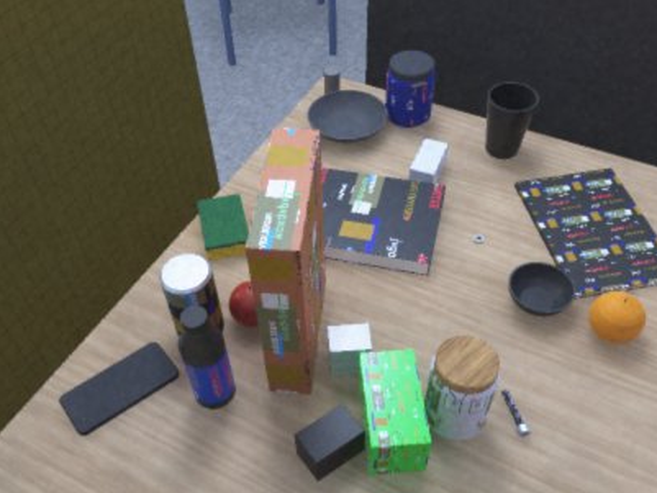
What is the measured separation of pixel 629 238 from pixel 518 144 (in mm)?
237

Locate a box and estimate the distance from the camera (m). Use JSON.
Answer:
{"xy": [289, 259], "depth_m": 0.670}

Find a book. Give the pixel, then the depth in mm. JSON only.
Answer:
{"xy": [380, 220], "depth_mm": 1031}

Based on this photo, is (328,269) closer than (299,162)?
No

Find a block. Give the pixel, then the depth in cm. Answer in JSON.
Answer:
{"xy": [430, 162], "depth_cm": 109.5}

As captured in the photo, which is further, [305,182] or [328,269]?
[328,269]

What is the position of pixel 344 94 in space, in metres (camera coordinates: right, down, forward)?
(0.029, -0.274, 1.249)

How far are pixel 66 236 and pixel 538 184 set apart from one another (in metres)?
0.873

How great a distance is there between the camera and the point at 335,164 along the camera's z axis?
1.161m

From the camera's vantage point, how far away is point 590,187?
3.594 ft

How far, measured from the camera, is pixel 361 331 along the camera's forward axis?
2.809 ft

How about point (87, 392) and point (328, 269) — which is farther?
point (328, 269)

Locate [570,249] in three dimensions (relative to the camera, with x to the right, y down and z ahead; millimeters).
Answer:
(353, 5, 1008)

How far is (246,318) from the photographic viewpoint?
2.947 ft

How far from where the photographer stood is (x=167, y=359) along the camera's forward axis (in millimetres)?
892

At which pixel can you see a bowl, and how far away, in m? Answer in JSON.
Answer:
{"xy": [541, 289], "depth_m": 0.966}

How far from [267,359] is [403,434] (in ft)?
0.603

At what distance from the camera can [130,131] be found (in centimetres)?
138.7

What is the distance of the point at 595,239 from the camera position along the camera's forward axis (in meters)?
1.020

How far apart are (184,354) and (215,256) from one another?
26.6 cm

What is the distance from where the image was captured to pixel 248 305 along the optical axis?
35.17 inches
